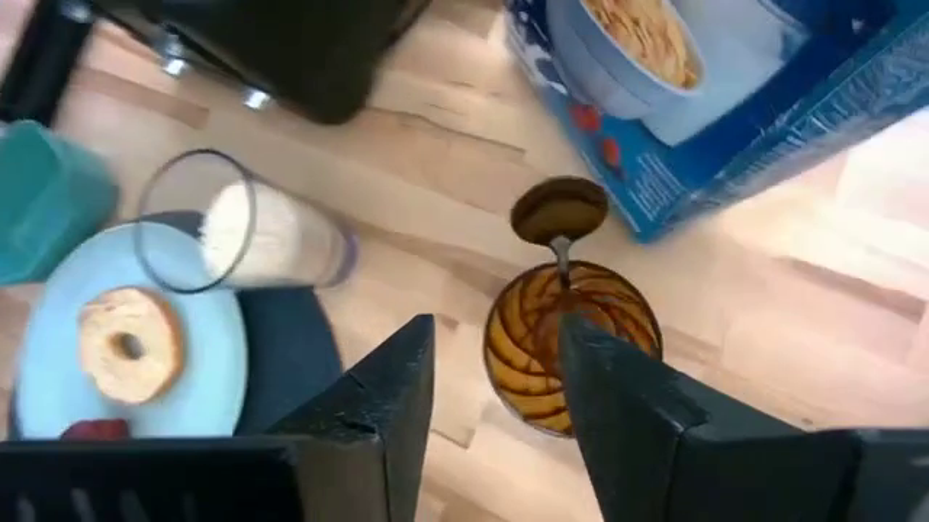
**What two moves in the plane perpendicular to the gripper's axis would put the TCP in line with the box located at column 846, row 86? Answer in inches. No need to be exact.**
The gripper should go 5 inches to the right and 2 inches up.

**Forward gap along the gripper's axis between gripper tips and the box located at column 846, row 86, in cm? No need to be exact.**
Close to 8 centimeters.

